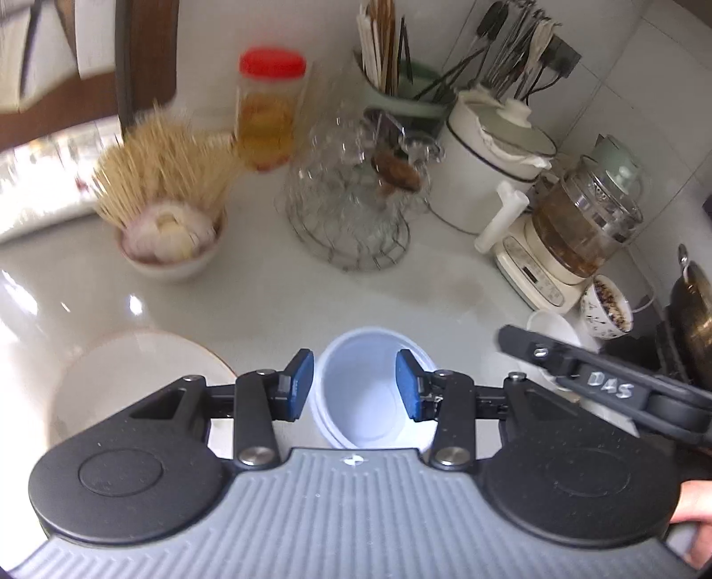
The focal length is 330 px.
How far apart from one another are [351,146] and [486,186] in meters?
0.223

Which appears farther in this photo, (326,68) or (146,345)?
(326,68)

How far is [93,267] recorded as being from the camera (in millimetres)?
298

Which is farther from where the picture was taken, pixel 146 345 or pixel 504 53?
pixel 504 53

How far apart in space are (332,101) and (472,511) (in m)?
0.510

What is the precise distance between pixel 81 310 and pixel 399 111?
0.498 metres

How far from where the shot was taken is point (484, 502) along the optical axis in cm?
4.6

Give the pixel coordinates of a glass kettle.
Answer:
(578,222)

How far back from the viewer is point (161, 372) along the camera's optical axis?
0.237 meters

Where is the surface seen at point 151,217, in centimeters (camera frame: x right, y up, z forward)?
(-17.5, 5.3, 24.3)

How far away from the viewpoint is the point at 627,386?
0.372 ft

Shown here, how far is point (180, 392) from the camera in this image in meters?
0.084

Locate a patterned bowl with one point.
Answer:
(607, 307)

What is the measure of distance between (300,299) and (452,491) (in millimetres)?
323

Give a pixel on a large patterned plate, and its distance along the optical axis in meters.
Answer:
(133,379), 0.229 meters

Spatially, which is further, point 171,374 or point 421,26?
point 421,26

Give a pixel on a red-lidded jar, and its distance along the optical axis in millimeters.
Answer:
(266, 111), 406 millimeters

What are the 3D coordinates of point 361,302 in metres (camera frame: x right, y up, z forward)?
(0.006, -0.026, 0.386)

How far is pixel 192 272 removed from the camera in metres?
0.294

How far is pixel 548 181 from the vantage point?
0.636 metres

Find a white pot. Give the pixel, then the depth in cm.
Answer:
(489,164), 41.9 cm

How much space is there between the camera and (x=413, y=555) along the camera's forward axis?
3.6 centimetres
